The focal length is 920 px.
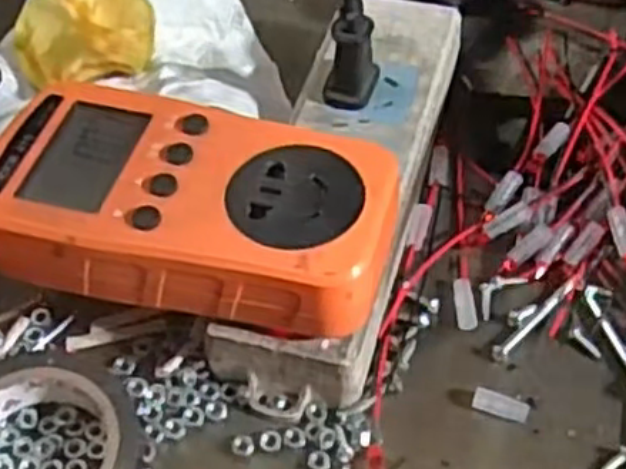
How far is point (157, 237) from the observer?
275 millimetres

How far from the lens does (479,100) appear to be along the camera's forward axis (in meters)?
0.40

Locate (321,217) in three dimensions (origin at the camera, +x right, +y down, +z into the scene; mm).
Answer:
(3, -5, 276)

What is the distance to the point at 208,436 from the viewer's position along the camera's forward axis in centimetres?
30.6

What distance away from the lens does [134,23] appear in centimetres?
38.3

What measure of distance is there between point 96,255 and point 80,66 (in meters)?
0.14

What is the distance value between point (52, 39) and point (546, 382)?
245 mm

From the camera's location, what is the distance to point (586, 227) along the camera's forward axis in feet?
1.13

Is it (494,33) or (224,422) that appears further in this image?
(494,33)

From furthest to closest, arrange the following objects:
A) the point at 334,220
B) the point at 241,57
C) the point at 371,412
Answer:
the point at 241,57
the point at 371,412
the point at 334,220

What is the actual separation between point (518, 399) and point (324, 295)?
91mm

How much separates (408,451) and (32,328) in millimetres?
138

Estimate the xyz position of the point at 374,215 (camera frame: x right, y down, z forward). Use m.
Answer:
(0.018, -0.006, 0.277)

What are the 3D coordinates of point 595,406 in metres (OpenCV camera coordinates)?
(0.097, 0.059, 0.315)

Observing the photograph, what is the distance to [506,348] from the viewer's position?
0.33 metres

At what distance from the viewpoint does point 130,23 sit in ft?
1.25

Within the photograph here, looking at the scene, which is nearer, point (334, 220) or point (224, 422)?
point (334, 220)

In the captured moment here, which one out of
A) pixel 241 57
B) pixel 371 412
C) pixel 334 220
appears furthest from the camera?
pixel 241 57

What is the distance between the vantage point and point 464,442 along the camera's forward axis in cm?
30.5

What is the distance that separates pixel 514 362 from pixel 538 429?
0.03m

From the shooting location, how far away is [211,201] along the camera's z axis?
28.2cm

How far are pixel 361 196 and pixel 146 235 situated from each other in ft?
0.21
